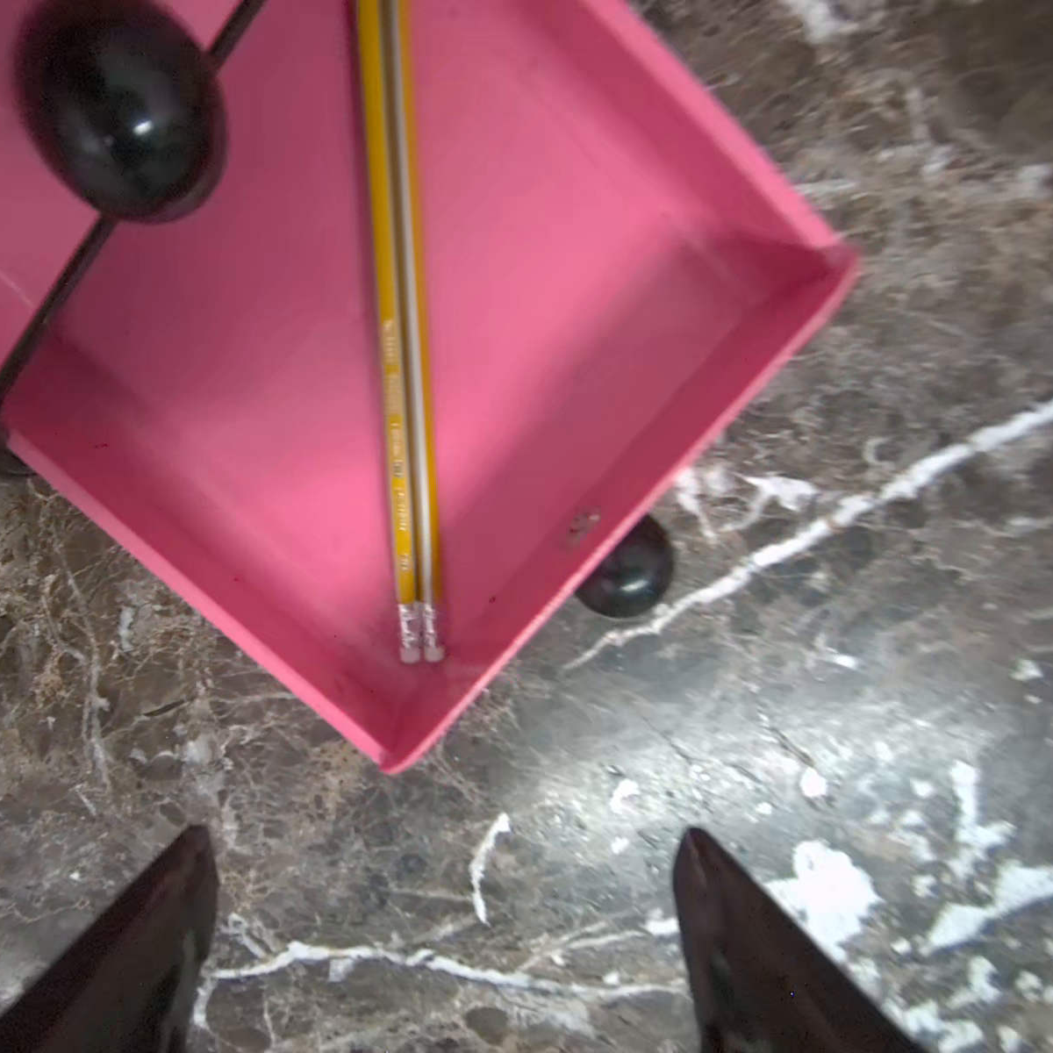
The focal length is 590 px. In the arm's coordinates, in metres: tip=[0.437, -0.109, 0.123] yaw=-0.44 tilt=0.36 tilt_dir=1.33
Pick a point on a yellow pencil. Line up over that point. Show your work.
Yellow pencil: pixel (399, 520)
Where the gripper would land: (460, 695)
Gap right in the picture ≈ -0.019 m
Gap up in the picture ≈ 0.041 m
Picture right, in the arm's axes = (cos(yaw), sin(yaw)) = (cos(-0.44), sin(-0.44)) = (0.905, -0.426)
Picture up, in the arm's axes = (-sin(yaw), cos(yaw)) = (0.426, 0.905)
Move = gap right · picture right + gap up · picture up = -0.019 · (0.905, -0.426) + 0.041 · (0.426, 0.905) = (0.000, 0.045) m
Goal = tip + move = (0.437, -0.109) + (0.000, 0.045) = (0.437, -0.064) m
Distance to move = √(0.000² + 0.045²) = 0.045 m
Already lined up (within 0.02 m)? 0.045 ≥ 0.02, so no
